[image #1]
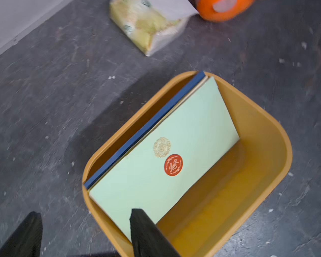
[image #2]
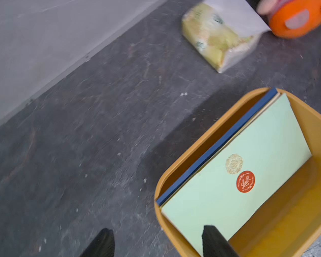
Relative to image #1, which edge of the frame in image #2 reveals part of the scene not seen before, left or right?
left
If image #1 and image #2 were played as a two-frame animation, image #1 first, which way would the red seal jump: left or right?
right
